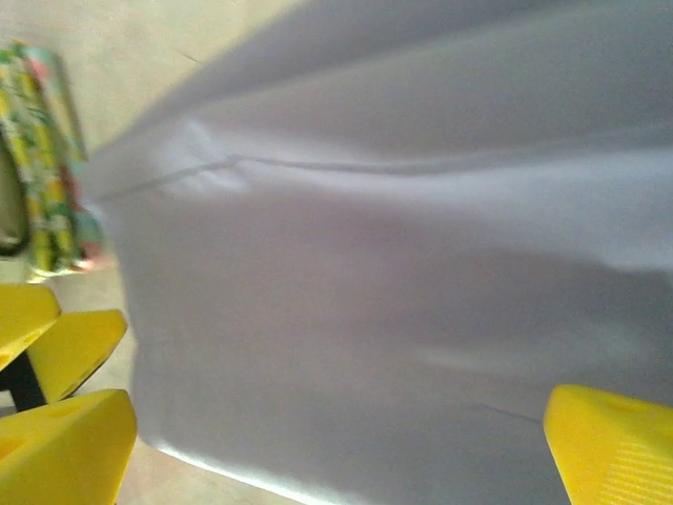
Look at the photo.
Input: Give me the fingertip distance to the floral skirt at [47, 157]. Roughly is fine.
Output: about 365 mm
